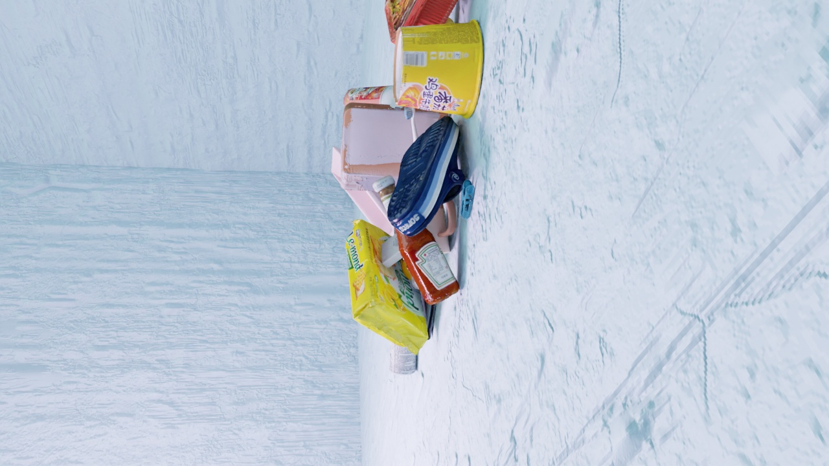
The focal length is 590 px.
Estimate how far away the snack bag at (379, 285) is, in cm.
110.3
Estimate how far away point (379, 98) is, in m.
1.194
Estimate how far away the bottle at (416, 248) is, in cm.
90.2
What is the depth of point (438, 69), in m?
0.795
